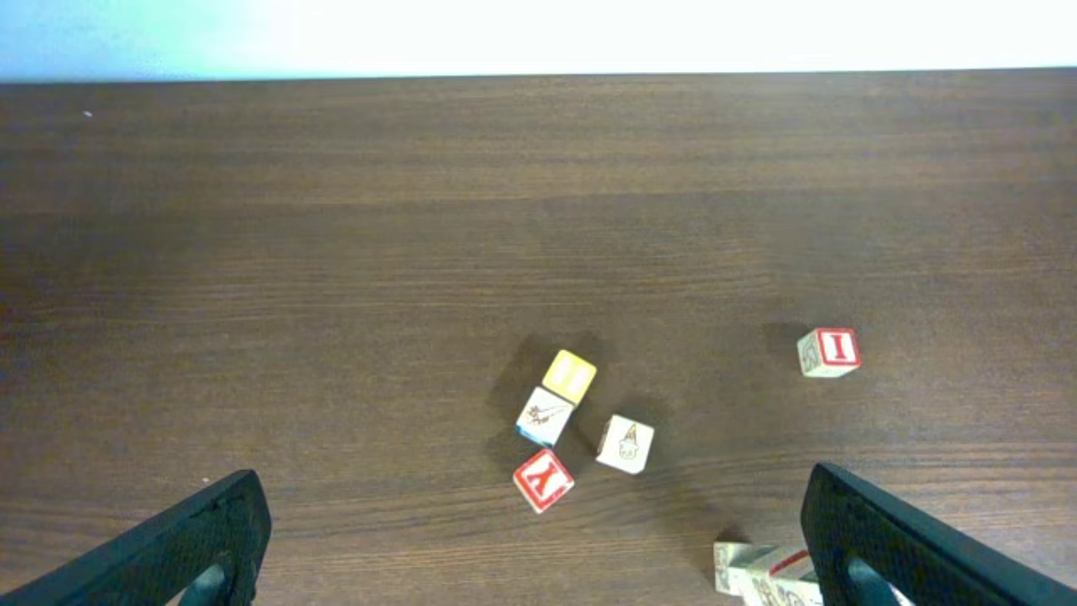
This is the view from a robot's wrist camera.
the red-lettered end block located at (544, 480) width, estimated:
0.033 m
